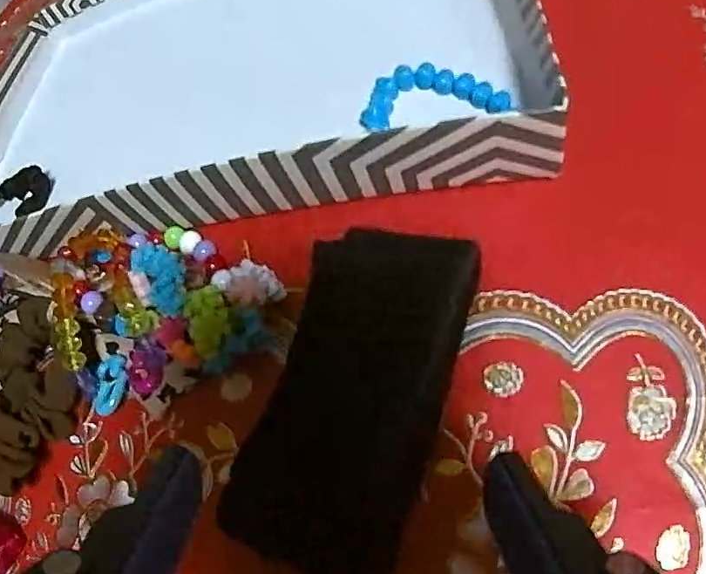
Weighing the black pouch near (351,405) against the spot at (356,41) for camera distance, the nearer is the black pouch near (351,405).
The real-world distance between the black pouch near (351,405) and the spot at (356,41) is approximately 18.7 centimeters.
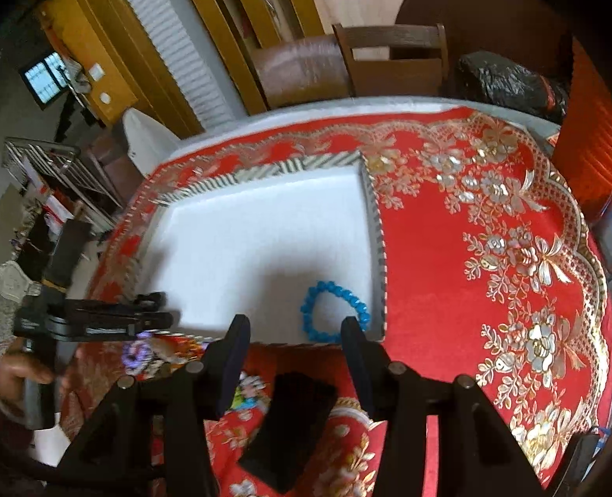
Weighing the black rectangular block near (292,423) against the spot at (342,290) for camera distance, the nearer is the black rectangular block near (292,423).
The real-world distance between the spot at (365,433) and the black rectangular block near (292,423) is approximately 6.2 centimeters.
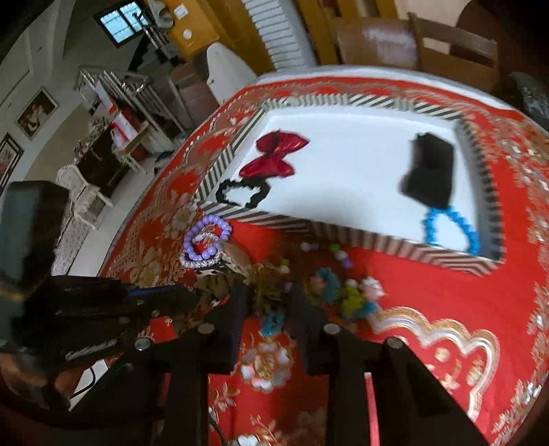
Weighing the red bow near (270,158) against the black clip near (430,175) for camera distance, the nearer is the black clip.
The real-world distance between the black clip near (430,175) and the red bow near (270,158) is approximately 18.5 centimeters.
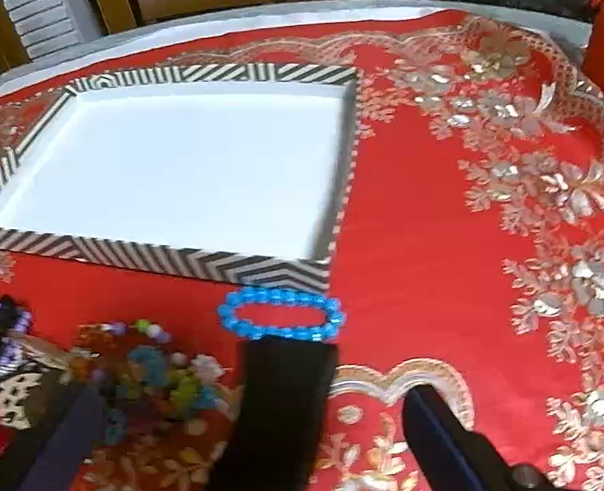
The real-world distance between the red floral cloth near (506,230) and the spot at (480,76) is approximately 22.6 centimeters.
